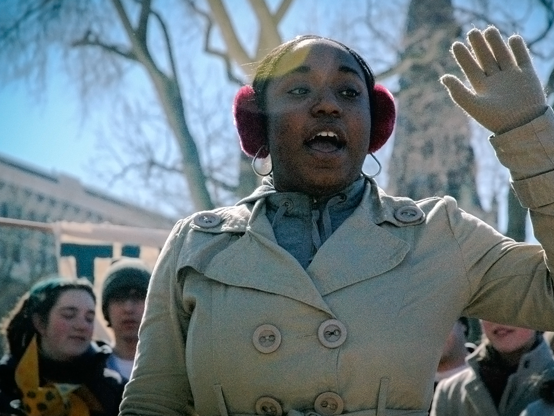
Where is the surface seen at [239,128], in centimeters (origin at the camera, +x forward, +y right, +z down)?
(239, -10, -21)

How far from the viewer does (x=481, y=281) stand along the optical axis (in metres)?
1.99

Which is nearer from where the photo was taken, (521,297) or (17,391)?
(521,297)

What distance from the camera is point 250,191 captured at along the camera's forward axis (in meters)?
8.91

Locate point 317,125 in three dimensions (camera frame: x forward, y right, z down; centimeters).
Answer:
(214, 10, -20)

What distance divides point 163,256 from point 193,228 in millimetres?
101

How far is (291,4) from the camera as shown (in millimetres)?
9399

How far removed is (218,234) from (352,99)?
18.4 inches

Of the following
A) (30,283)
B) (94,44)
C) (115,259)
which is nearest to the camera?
(115,259)

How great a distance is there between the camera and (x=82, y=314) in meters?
4.28

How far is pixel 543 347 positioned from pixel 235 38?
21.0 ft

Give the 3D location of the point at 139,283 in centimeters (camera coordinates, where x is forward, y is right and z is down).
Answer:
(436, -67, 36)

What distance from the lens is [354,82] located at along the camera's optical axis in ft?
7.19

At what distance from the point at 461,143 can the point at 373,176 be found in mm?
6771

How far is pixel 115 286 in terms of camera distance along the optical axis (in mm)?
4377

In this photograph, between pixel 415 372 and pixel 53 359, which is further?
pixel 53 359

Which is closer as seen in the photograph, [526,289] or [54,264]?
[526,289]

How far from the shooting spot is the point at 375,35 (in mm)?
9459

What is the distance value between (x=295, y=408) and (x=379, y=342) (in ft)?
0.76

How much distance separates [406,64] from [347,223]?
24.3 ft

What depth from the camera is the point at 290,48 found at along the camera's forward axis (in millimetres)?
2295

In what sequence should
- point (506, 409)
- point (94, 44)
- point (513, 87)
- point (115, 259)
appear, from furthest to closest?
point (94, 44) → point (115, 259) → point (506, 409) → point (513, 87)

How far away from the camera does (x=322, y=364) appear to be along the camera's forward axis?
6.18ft
